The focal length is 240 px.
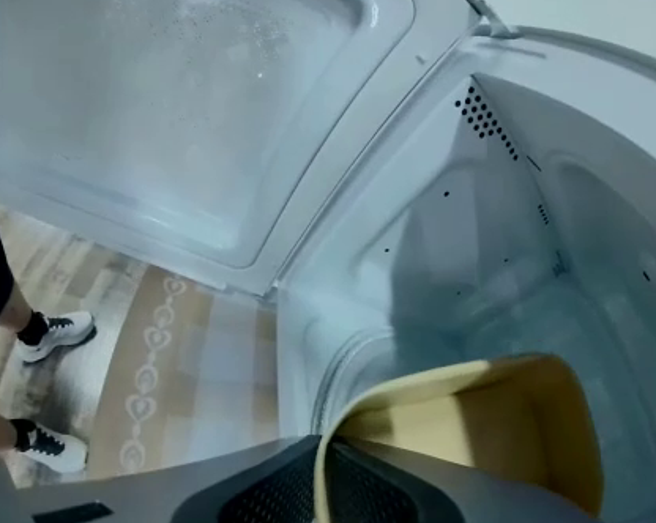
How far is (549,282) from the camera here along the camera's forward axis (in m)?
0.225

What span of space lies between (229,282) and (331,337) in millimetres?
103

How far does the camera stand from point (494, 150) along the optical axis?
0.419 ft

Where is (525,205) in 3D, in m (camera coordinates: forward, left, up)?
(0.165, -0.160, 0.054)

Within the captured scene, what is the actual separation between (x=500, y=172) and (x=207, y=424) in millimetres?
274

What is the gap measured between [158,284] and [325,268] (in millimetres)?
143

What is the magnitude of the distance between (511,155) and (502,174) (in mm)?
19

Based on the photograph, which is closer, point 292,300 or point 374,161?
point 374,161

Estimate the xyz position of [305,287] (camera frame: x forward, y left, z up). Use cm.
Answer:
(20.7, 2.0, -2.2)

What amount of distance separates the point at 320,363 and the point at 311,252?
0.292 feet

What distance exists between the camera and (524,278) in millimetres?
238

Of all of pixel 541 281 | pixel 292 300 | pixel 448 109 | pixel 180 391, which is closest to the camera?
pixel 448 109

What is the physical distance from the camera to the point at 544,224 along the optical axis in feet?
0.570

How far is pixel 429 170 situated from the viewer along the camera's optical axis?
0.462 ft

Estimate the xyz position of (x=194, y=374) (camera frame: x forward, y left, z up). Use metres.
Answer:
(0.153, 0.103, -0.081)

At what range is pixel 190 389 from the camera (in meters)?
0.144

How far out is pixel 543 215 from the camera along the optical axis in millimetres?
166

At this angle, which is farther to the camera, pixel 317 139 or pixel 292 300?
pixel 292 300

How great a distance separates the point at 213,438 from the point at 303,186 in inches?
7.29

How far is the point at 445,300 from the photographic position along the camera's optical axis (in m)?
0.268

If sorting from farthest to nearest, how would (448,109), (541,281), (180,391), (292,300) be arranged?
(541,281)
(292,300)
(180,391)
(448,109)

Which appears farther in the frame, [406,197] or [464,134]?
[406,197]

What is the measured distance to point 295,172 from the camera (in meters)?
0.146
